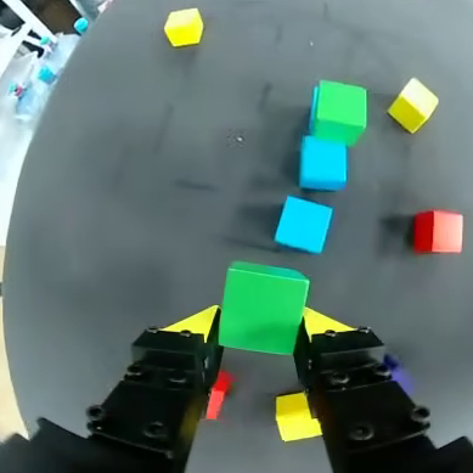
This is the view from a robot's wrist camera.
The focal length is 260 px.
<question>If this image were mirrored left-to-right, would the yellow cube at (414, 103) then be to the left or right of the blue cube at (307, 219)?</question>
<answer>Left</answer>
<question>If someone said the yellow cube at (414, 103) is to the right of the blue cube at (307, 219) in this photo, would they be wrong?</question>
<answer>No</answer>
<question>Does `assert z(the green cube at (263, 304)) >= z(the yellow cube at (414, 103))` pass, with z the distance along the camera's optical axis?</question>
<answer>No</answer>
